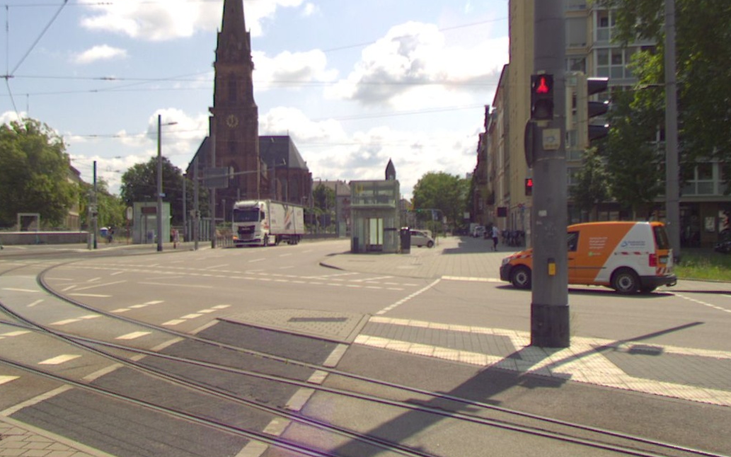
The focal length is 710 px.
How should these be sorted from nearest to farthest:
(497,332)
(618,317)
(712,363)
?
(712,363), (497,332), (618,317)

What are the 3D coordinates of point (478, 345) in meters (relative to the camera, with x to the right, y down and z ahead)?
(1.44, 1.48, 9.37)

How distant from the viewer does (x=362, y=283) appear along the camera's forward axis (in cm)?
2384

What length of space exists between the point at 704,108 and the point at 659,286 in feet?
78.1

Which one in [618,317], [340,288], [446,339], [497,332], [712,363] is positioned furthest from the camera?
[340,288]

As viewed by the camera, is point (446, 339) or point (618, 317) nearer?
point (446, 339)

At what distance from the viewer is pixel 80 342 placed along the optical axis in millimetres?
9962

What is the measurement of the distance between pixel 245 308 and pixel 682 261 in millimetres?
10476

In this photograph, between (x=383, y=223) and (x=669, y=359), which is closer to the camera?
(x=669, y=359)

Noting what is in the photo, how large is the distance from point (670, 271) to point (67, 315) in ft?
44.4

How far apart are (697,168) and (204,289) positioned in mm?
32379

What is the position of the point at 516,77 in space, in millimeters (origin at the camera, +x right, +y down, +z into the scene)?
(12284, -12120, 59510)

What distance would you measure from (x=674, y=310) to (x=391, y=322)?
6723 millimetres

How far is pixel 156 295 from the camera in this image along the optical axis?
1755cm

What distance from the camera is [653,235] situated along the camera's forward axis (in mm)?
17678

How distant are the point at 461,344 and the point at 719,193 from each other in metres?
47.5

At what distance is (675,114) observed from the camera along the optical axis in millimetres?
44544

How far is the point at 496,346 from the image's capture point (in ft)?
30.5

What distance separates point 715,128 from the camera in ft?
121

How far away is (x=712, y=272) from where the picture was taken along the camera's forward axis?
24.7 meters

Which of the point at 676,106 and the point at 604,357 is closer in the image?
the point at 604,357

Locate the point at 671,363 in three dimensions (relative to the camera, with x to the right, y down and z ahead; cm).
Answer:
(332, 144, 811)

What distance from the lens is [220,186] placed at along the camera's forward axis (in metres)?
53.4
